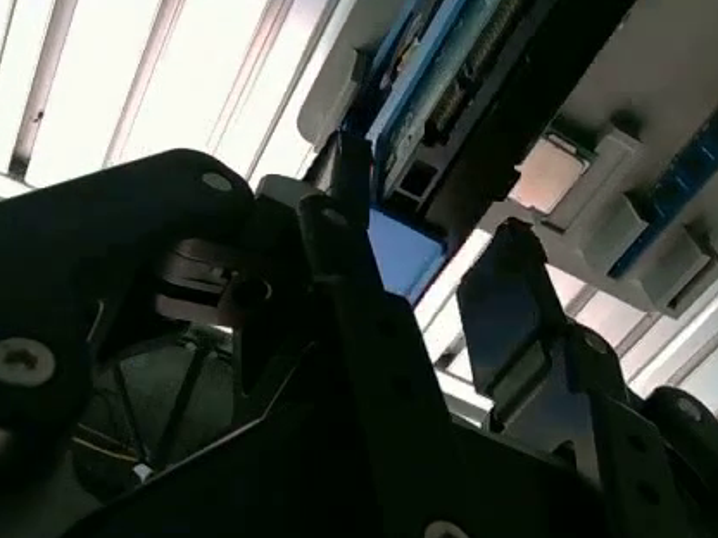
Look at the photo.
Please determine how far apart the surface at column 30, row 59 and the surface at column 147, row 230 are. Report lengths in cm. 25.8 centimeters.
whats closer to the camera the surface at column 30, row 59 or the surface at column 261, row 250 The surface at column 261, row 250.
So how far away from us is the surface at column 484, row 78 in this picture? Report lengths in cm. 14.0 centimeters.
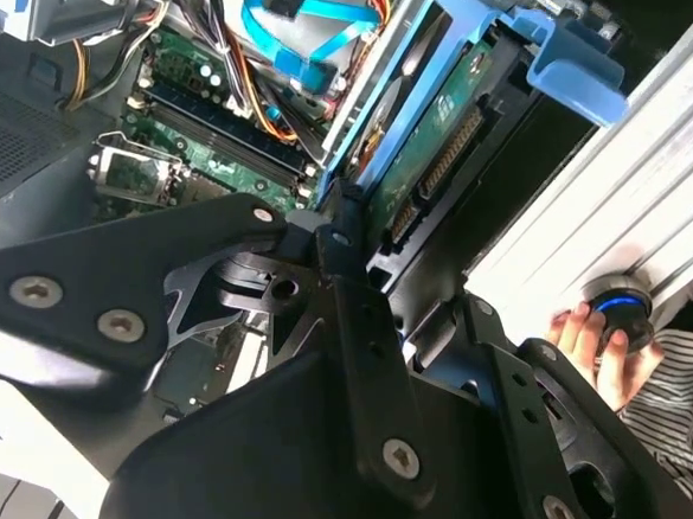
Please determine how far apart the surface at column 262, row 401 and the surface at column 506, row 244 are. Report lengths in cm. 42.3 centimeters.
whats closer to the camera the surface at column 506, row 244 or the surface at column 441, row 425 The surface at column 441, row 425.
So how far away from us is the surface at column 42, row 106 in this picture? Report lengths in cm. 37.0 centimeters.
